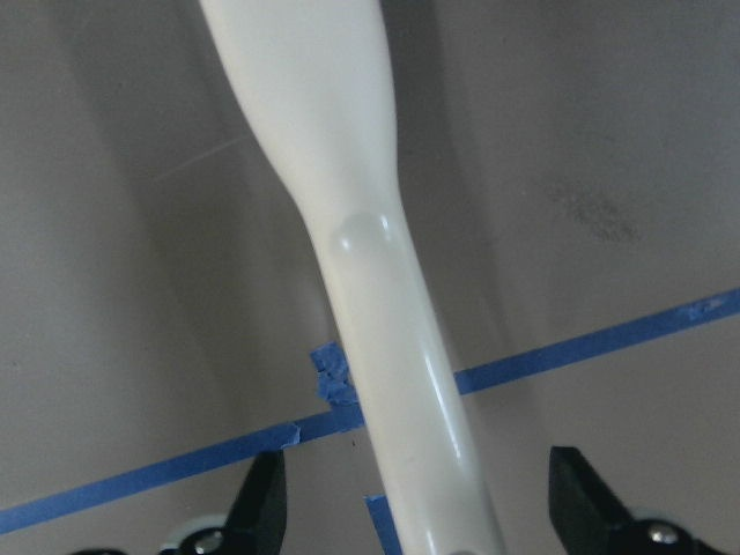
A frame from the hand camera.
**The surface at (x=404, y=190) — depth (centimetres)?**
Around 17.9 centimetres

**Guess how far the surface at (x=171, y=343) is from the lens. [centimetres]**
Around 19.2 centimetres

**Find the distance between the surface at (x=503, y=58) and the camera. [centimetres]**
Around 16.8 centimetres

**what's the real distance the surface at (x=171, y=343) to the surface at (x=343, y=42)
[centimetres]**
Around 12.4 centimetres

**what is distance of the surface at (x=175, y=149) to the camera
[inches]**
Around 6.8 inches

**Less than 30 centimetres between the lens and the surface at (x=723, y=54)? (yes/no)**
Yes

